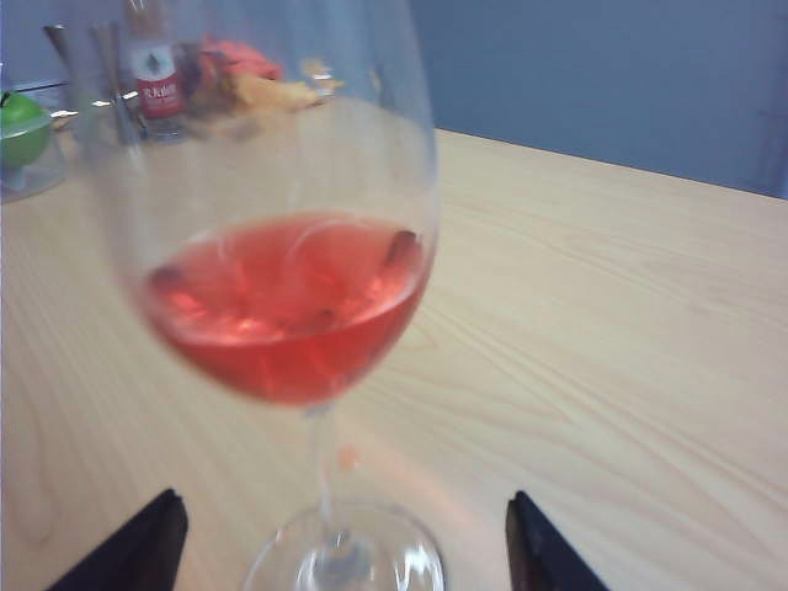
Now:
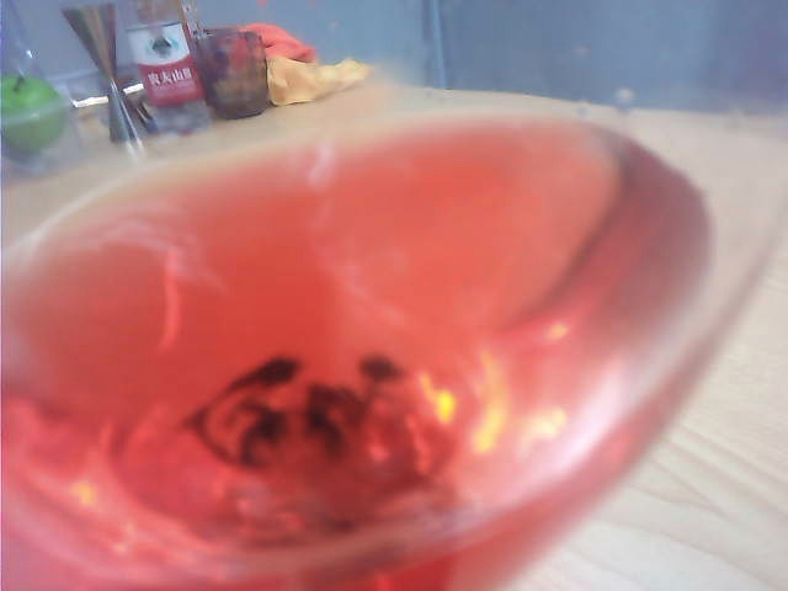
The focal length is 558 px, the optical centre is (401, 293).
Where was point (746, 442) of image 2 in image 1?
[589, 380]
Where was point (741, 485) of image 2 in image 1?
[580, 404]
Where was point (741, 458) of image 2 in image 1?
[583, 389]
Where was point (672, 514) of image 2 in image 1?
[534, 421]
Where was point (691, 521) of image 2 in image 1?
[544, 425]
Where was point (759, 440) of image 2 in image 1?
[597, 378]
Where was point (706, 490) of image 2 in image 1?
[557, 407]
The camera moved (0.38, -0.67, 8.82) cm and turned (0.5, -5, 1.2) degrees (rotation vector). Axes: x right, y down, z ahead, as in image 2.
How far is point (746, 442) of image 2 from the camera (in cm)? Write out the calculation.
Match in image 1: (589, 380)
Lens distortion: small
Corrected for the turn = (589, 380) rotated by (-0.5, 5, -1.2) degrees = (647, 383)
Shift in x = 647 - 746 = -99 px
Pixels from centre = 647 - 401 = 246 px
Depth = (focal length * move right - pixels from centre * move ahead) / shift = (558 * 0.38 - 246 * 8.82) / (-99) = (212.04 - 2169.72) / (-99) = -1957.68 / (-99) = 19.8 cm
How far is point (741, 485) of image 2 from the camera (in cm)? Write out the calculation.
Match in image 1: (580, 404)
Lens distortion: small
Corrected for the turn = (580, 404) rotated by (-0.5, 5, -1.2) degrees = (638, 408)
Shift in x = 638 - 741 = -103 px
Pixels from centre = 638 - 401 = 237 px
Depth = (focal length * move right - pixels from centre * move ahead) / shift = (558 * 0.38 - 237 * 8.82) / (-103) = (212.04 - 2090.34) / (-103) = -1878.3 / (-103) = 18.2 cm
